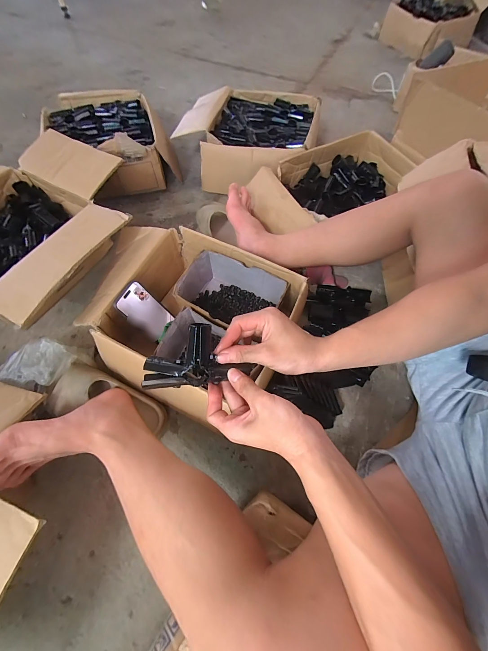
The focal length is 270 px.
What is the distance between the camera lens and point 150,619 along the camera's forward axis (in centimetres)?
40.5

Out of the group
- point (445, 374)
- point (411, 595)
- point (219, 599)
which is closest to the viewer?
point (411, 595)

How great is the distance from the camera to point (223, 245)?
0.58 meters

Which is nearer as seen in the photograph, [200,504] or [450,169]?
[200,504]

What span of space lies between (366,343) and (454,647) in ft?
0.85

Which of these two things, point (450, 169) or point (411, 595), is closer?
point (411, 595)

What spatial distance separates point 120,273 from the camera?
55.3 cm

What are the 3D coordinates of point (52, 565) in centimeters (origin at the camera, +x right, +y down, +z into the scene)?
(-30.7, 38.5, 43.0)

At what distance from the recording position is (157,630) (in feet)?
1.31

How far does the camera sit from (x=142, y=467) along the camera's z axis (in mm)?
369

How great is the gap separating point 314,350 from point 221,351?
0.11 metres

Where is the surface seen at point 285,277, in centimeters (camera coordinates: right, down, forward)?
(8.6, -10.0, 56.1)

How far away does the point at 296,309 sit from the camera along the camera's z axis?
1.693 ft

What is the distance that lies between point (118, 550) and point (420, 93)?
3.763 ft

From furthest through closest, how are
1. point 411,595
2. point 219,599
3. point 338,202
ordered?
point 338,202, point 219,599, point 411,595

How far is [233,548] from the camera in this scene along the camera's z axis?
29.8 cm

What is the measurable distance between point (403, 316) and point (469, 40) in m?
1.86

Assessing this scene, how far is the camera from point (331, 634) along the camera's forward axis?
0.23 metres

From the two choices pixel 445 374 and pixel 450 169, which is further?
pixel 450 169

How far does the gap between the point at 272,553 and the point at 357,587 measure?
0.489 feet

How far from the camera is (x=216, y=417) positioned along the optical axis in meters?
0.32

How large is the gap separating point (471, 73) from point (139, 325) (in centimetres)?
101.8

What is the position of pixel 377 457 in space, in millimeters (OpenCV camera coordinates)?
(232, 230, 466)
